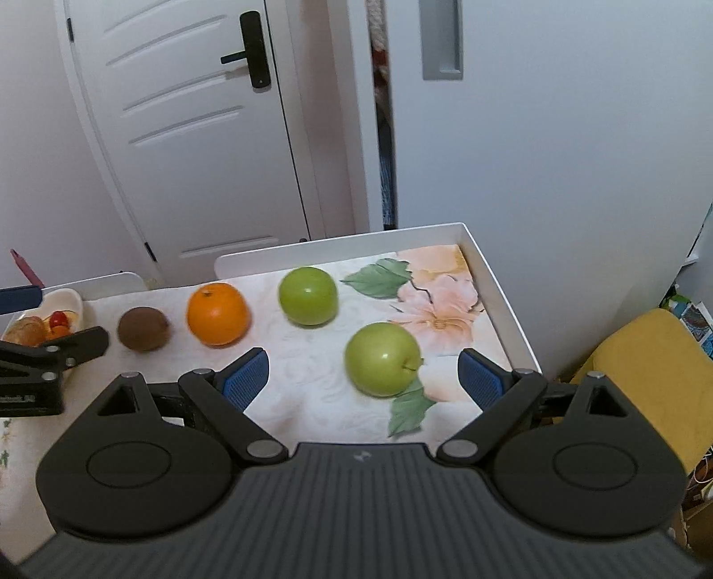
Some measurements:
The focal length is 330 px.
Question: Tell me the distance from the camera to point (437, 12). In mm, please. Just the number.
Answer: 243

Question: Tell me the distance from the camera to point (509, 326). In mm, please. Just the number.
Answer: 244

Question: Tell me the distance from the camera to point (484, 173). In mm, please. Just the number.
Answer: 375

Question: Tell me the distance from the camera to point (384, 44). In mm, please. Just the number.
Answer: 270

Question: Tell me the distance from the camera to point (263, 60). In mm, please. Just the number.
Answer: 851

Question: Tell me the distance from the camera to point (224, 321). In mm, please. Just the number.
Answer: 269

Question: Depth estimate for point (434, 58), please. In mm, please. Just the number.
Answer: 279

